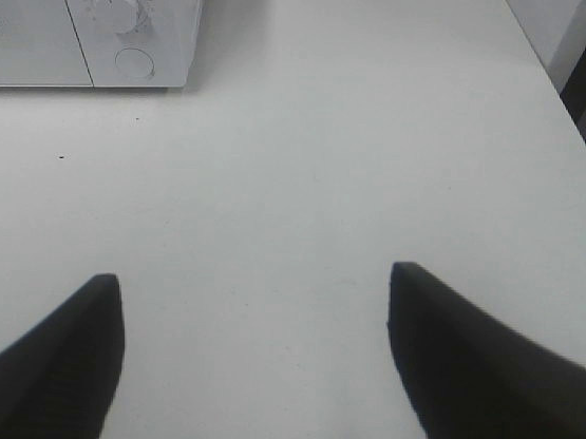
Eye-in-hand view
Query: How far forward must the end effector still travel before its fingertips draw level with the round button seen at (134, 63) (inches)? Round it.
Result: 16 inches
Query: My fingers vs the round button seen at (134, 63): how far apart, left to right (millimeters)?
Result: 98 millimeters left
